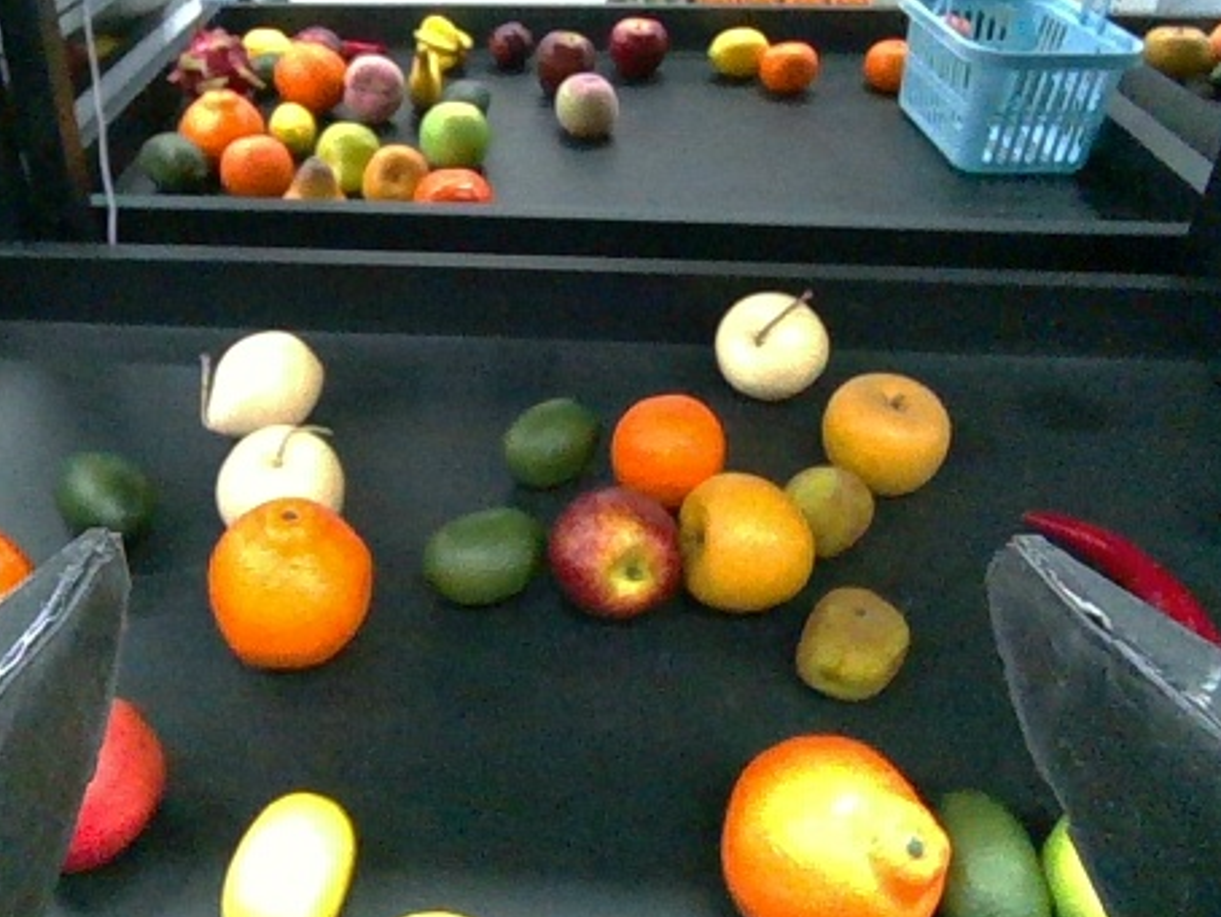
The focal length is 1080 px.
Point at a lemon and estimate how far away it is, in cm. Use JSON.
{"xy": [289, 878], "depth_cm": 49.1}
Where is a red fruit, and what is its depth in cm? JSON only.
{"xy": [116, 783], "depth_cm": 52.1}
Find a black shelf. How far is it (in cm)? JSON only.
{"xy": [547, 765], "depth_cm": 59.5}
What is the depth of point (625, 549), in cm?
66.6
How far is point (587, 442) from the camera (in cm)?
79.5
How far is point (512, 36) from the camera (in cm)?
190.9
